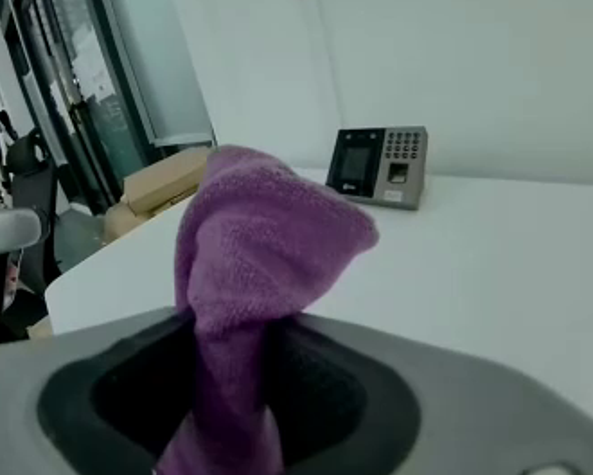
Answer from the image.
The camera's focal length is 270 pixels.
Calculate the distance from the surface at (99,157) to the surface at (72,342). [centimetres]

241.4

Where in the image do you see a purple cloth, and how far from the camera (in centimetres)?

(256,234), 9.4cm

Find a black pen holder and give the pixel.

not in this picture

